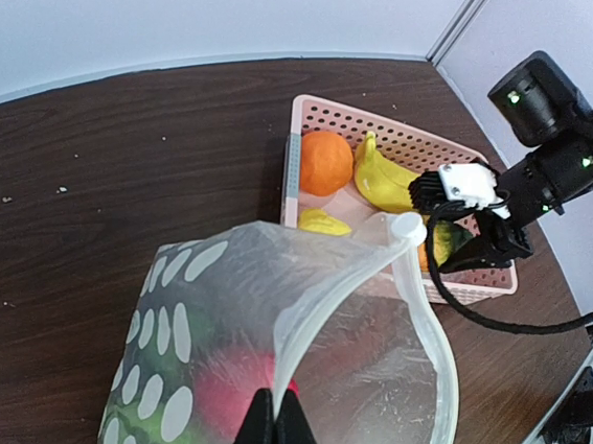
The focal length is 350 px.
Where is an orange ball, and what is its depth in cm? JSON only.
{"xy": [326, 168], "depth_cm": 37.4}
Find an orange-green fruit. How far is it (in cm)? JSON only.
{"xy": [452, 236], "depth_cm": 33.8}
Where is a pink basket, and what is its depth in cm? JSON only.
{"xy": [419, 150], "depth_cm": 44.7}
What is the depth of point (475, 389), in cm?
36.7
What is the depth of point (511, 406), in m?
0.37
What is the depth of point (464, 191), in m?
0.27
